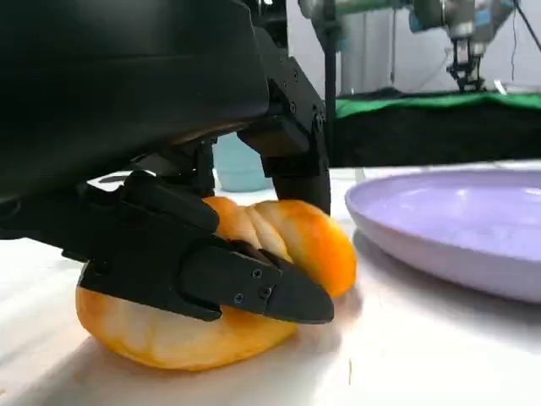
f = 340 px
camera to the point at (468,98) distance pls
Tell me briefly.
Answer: 70.0 cm.
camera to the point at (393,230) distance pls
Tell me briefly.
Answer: 15.2 cm.
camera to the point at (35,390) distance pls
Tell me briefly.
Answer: 10.3 cm.
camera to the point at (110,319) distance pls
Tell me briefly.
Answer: 10.6 cm.
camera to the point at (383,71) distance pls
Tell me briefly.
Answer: 156.0 cm.
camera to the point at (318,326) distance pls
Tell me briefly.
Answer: 12.6 cm.
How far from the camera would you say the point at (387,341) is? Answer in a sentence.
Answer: I'd say 11.5 cm.
